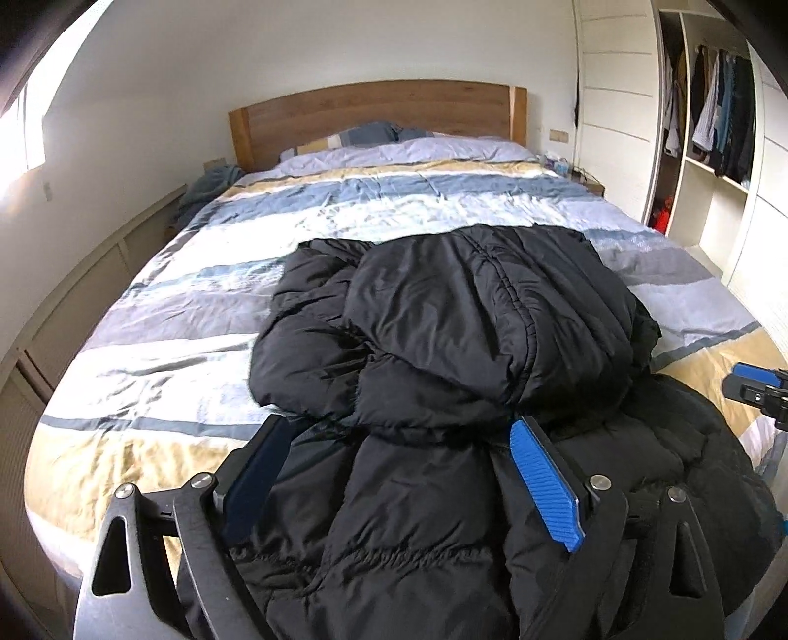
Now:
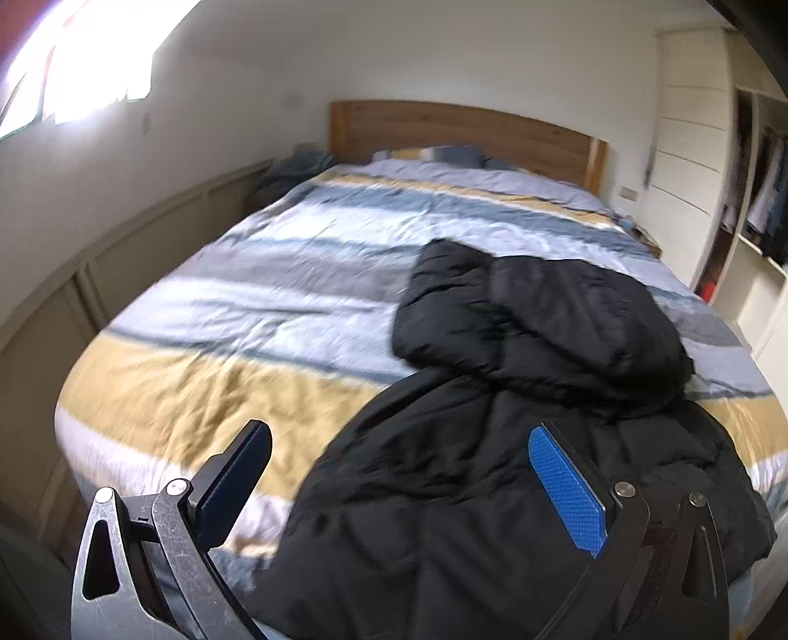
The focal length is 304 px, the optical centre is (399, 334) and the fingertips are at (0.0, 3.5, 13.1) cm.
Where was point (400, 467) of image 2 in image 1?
[244, 553]
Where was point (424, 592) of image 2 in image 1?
out of view
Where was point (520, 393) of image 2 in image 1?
[387, 440]
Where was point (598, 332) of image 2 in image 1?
[488, 338]
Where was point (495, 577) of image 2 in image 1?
out of view
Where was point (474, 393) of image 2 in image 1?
[331, 445]
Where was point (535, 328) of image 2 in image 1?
[392, 349]
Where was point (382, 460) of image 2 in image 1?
[230, 543]
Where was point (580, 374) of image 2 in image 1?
[465, 405]
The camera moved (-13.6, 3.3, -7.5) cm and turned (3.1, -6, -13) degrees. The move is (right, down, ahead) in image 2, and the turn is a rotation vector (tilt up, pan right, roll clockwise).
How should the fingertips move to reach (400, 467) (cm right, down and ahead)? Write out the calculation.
In image 1: (244, 553)
Lens distortion: too large to triangulate
Depth ~ 24.8 cm
Right of the camera ~ 0.1 cm
Down from the camera ~ 11.7 cm
From the fingertips = (right, down, depth) - fingertips = (0.1, 11.7, 24.8) - (0.0, 3.5, 13.1) = (0.1, 8.2, 11.7) cm
Between the fingers? no
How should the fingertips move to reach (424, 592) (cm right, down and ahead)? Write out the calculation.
In image 1: out of view, so can't triangulate
Depth ~ 14.2 cm
Right of the camera ~ 1.7 cm
Down from the camera ~ 16.6 cm
From the fingertips = (right, down, depth) - fingertips = (1.7, 16.6, 14.2) - (0.0, 3.5, 13.1) = (1.7, 13.1, 1.1) cm
Between the fingers? no
